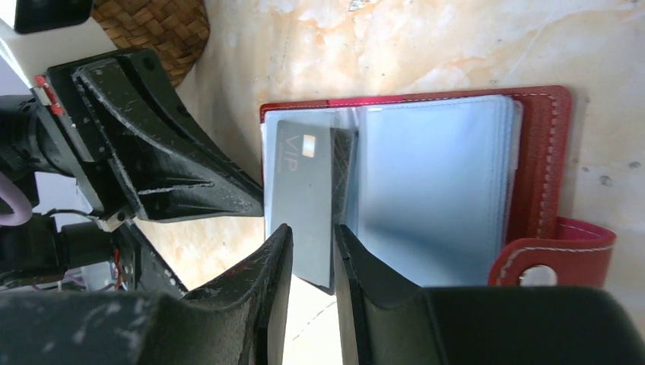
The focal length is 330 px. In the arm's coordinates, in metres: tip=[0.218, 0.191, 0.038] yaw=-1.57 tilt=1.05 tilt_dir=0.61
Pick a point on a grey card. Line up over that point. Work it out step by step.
Grey card: at (304, 189)
Going straight down, the gripper lands at: (353, 221)
Error right in the image ≈ -0.023 m
Error up in the image ≈ 0.016 m
Image right, in the arm's axes = (cos(yaw), sin(yaw)) = (cos(-1.57), sin(-1.57)) = (0.001, -1.000)
Image up, in the arm's axes = (-sin(yaw), cos(yaw)) = (1.000, 0.001)
Move = error right × image right + error up × image up = -0.023 × (0.001, -1.000) + 0.016 × (1.000, 0.001) = (0.016, 0.023) m
New position = tip + move = (0.218, 0.191) + (0.016, 0.023) = (0.234, 0.214) m
Distance to move = √(0.016² + 0.023²) = 0.028 m
Lined up already (within 0.02 m)? 0.028 ≥ 0.02, so no
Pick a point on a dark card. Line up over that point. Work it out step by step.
Dark card: at (346, 175)
Going straight down, the gripper lands at: (353, 221)
Error right in the image ≈ 0.003 m
Error up in the image ≈ 0.024 m
Image right, in the arm's axes = (cos(yaw), sin(yaw)) = (cos(-1.57), sin(-1.57)) = (0.001, -1.000)
Image up, in the arm's axes = (-sin(yaw), cos(yaw)) = (1.000, 0.001)
Move = error right × image right + error up × image up = 0.003 × (0.001, -1.000) + 0.024 × (1.000, 0.001) = (0.024, -0.003) m
New position = tip + move = (0.218, 0.191) + (0.024, -0.003) = (0.242, 0.188) m
Distance to move = √(0.024² + (-0.003)²) = 0.024 m
Lined up already (within 0.02 m)? 0.024 ≥ 0.02, so no
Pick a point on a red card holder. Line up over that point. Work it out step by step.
Red card holder: at (544, 152)
Going straight down, the gripper lands at: (353, 221)
Error right in the image ≈ 0.082 m
Error up in the image ≈ 0.035 m
Image right, in the arm's axes = (cos(yaw), sin(yaw)) = (cos(-1.57), sin(-1.57)) = (0.001, -1.000)
Image up, in the arm's axes = (-sin(yaw), cos(yaw)) = (1.000, 0.001)
Move = error right × image right + error up × image up = 0.082 × (0.001, -1.000) + 0.035 × (1.000, 0.001) = (0.035, -0.082) m
New position = tip + move = (0.218, 0.191) + (0.035, -0.082) = (0.253, 0.109) m
Distance to move = √(0.035² + (-0.082)²) = 0.089 m
Lined up already (within 0.02 m)? 0.089 ≥ 0.02, so no
